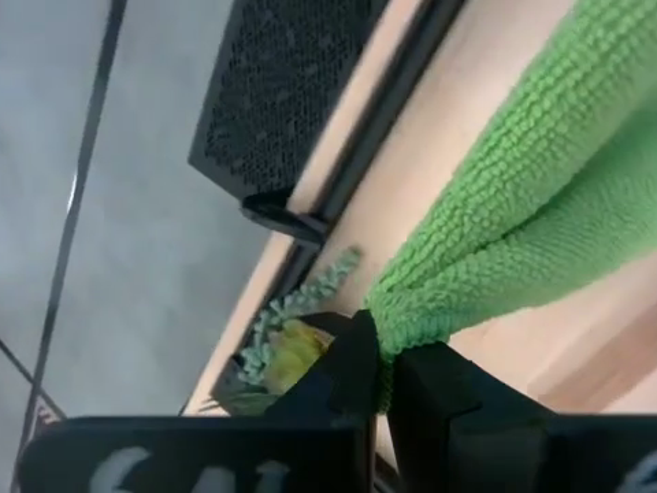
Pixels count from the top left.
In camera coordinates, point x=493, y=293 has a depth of 0.10 m.
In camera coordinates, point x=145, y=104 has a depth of 1.63 m.
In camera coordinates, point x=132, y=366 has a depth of 2.09 m.
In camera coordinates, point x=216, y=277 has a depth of 1.66 m.
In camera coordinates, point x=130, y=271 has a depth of 1.92 m.
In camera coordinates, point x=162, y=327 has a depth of 1.90 m.
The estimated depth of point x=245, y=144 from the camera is 0.72 m.
